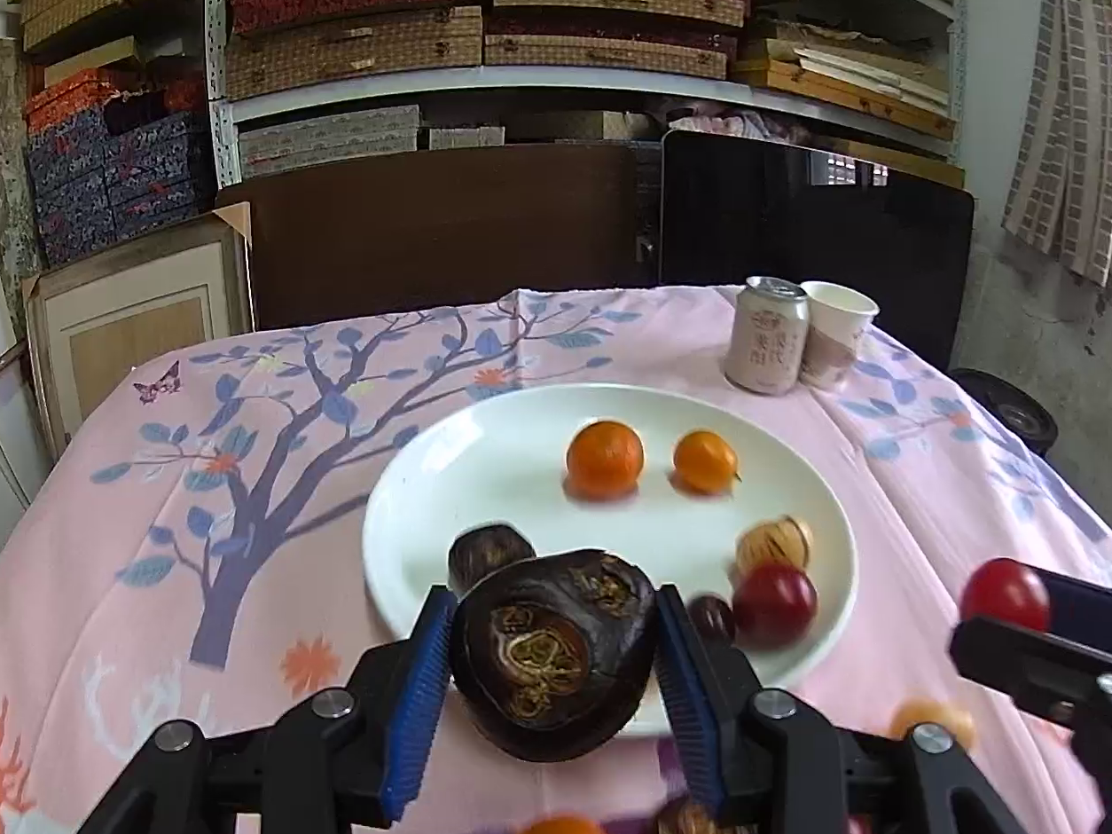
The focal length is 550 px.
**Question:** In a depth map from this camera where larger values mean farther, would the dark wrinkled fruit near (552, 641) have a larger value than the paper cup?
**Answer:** no

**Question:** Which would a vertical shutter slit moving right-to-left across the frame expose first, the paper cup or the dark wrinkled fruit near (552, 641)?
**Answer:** the paper cup

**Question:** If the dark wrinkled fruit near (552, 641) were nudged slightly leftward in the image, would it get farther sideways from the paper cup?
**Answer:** yes

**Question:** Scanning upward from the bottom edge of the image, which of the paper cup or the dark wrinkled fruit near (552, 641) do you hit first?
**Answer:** the dark wrinkled fruit

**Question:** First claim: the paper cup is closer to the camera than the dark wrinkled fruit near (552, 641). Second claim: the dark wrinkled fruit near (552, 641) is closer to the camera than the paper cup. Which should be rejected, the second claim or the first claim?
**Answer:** the first claim

